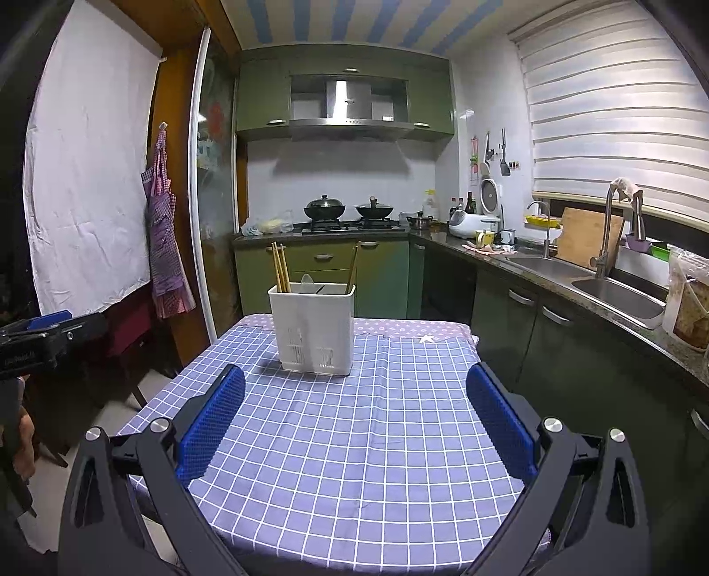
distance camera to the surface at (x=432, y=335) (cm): 62
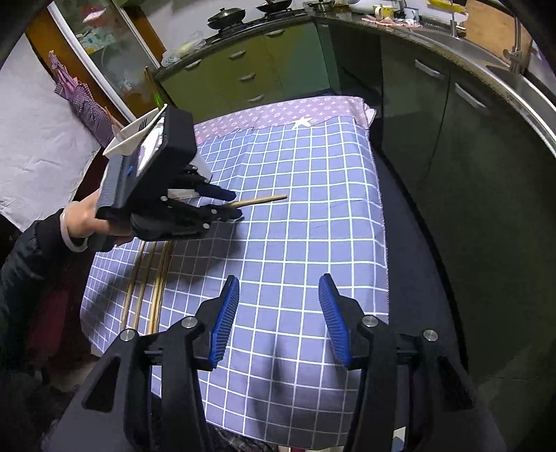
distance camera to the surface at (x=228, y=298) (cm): 10
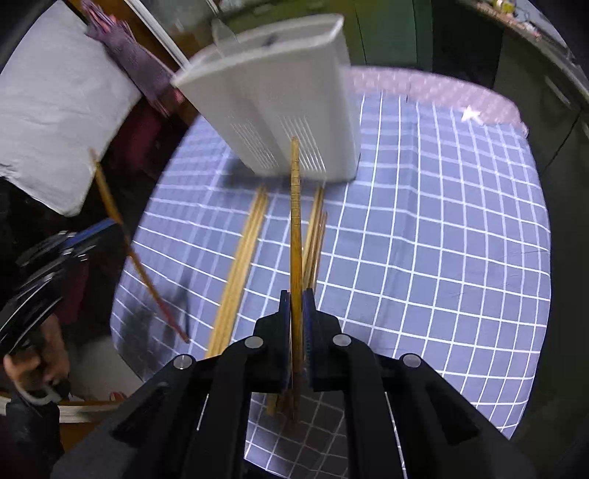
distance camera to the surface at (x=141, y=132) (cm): 99
